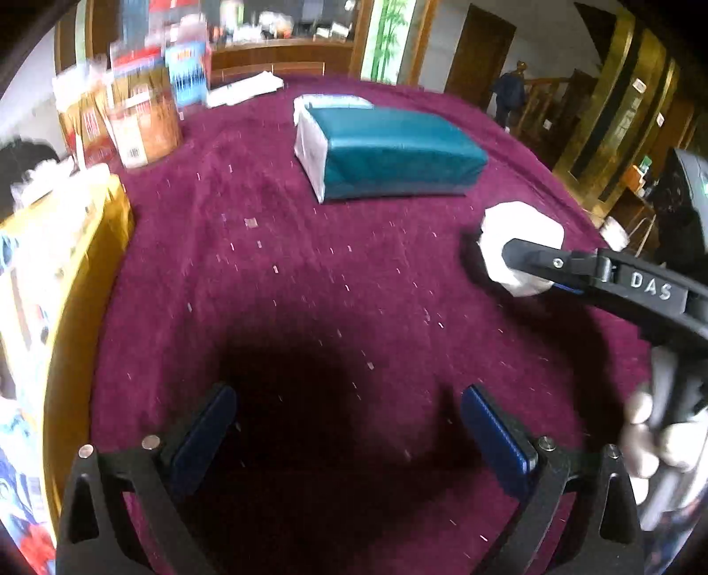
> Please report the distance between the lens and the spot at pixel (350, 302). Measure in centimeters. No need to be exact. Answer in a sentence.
In camera coordinates, the spot at pixel (350, 302) has a depth of 15 centimeters.
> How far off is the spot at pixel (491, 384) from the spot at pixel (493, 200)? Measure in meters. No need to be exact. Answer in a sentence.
The Euclidean distance from the spot at pixel (493, 200) to the spot at pixel (491, 384) measures 0.20 meters.
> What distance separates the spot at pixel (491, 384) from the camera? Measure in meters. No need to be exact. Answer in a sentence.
The spot at pixel (491, 384) lies at roughly 0.13 meters from the camera.
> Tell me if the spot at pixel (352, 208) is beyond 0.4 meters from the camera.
No.
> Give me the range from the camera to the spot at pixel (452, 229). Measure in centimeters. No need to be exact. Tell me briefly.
The spot at pixel (452, 229) sits 20 centimeters from the camera.
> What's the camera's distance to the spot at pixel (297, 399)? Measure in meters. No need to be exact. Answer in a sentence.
The distance from the camera to the spot at pixel (297, 399) is 0.12 meters.
